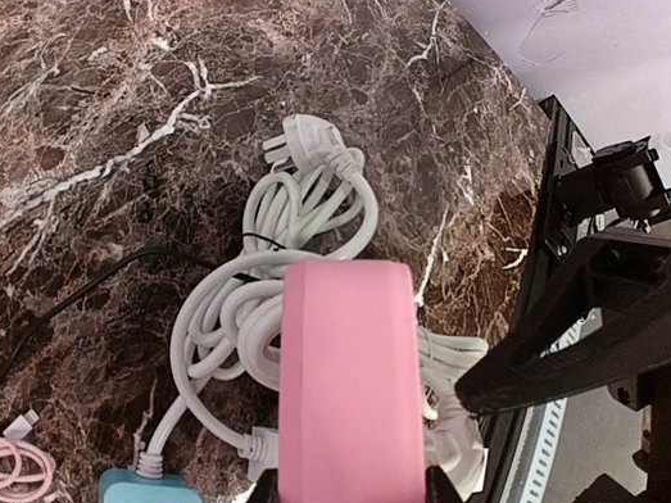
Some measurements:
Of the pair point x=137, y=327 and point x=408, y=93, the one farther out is point x=408, y=93.
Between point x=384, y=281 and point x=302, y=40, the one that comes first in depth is point x=384, y=281.
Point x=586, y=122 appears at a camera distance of 63.9 centimeters.
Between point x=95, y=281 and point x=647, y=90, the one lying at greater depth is point x=647, y=90.
